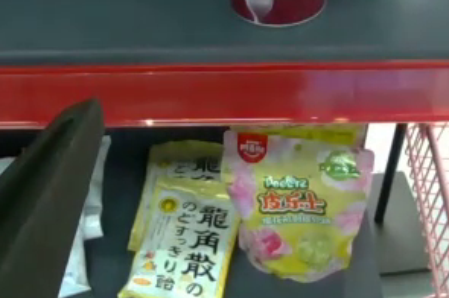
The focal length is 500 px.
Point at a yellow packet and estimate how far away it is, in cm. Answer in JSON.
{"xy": [180, 269], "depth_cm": 63.9}
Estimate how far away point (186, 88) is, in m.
0.310
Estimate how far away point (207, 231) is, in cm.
67.4
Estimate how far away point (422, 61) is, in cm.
30.3
